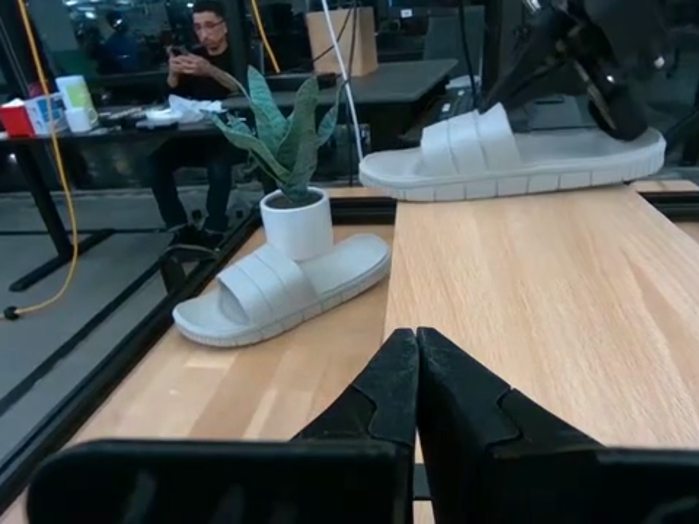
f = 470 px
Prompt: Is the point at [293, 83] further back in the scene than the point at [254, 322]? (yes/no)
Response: Yes

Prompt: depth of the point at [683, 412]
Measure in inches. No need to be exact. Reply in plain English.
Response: It's roughly 7 inches from the lens.

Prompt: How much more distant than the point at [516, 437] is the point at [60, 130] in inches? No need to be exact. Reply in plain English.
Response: by 84 inches

